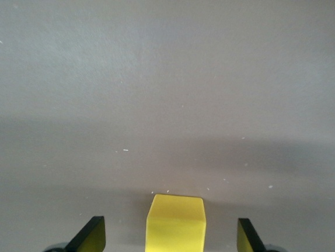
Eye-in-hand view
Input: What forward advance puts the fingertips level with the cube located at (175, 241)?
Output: 2.0 centimeters
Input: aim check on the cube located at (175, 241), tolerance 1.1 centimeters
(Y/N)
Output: N
